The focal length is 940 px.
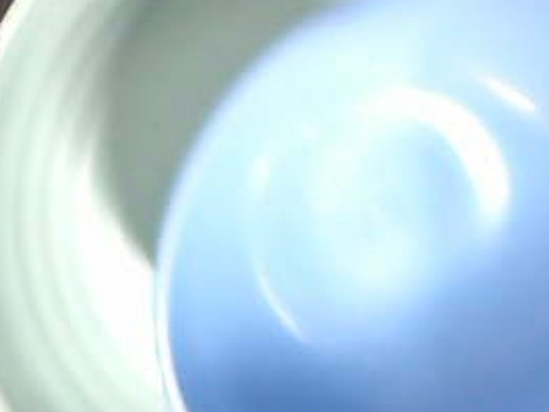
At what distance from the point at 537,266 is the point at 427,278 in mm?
29

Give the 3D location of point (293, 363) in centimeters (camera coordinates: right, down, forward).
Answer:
(0.5, 4.0, 23.9)

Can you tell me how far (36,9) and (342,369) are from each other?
4.68 inches

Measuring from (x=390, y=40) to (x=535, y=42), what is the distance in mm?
33

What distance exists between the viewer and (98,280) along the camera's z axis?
0.232m

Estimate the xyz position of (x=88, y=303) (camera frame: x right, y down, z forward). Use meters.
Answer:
(-0.046, 0.024, 0.233)

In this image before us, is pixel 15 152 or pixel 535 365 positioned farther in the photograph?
pixel 535 365

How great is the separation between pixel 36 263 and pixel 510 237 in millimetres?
124

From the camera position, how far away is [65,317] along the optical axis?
23.0 centimetres

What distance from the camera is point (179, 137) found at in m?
0.229

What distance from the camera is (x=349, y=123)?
0.786 ft

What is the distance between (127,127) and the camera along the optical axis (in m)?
0.224

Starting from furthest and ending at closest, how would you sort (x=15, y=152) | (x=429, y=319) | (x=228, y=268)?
(x=429, y=319)
(x=228, y=268)
(x=15, y=152)

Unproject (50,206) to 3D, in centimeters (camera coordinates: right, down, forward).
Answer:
(-5.3, 0.0, 22.1)

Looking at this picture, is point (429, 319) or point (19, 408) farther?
point (429, 319)

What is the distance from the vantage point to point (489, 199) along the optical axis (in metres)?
0.257

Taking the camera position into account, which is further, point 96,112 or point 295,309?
point 295,309

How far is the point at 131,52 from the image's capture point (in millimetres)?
218

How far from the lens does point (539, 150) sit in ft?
0.809

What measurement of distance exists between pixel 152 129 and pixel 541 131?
100 millimetres

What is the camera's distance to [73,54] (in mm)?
209

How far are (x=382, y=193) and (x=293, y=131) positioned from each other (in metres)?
0.031

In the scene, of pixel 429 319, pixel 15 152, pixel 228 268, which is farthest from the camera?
pixel 429 319
